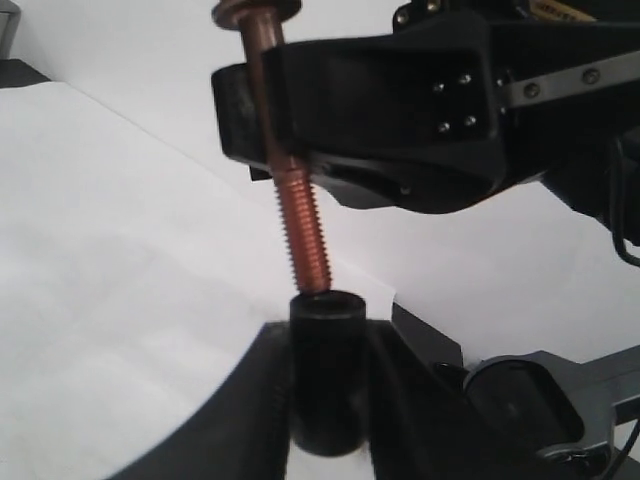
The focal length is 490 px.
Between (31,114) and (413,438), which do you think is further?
(31,114)

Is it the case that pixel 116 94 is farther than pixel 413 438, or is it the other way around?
pixel 116 94

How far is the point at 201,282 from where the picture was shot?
52.5 centimetres

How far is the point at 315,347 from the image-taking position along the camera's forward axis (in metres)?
0.101

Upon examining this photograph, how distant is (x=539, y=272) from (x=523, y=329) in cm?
8.5

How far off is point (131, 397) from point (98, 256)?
156 millimetres

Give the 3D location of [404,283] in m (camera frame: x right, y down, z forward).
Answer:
(0.114, 0.088, 0.671)

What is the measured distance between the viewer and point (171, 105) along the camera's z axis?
0.661m

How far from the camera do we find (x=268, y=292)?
22.56 inches

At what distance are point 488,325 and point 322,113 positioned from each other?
60.8 cm

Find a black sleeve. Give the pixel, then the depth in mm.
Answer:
(325, 350), 101 mm

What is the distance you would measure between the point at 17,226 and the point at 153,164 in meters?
0.233

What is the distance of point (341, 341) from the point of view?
0.101m

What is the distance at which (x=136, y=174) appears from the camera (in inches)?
24.53

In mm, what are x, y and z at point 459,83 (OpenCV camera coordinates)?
(38, -37, 135)

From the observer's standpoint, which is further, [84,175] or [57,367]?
[84,175]

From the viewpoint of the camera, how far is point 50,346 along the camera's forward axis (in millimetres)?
374

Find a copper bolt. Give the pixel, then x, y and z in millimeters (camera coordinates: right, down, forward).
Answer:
(296, 215), at (-6, -1, 112)

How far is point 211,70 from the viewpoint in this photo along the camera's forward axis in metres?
0.624
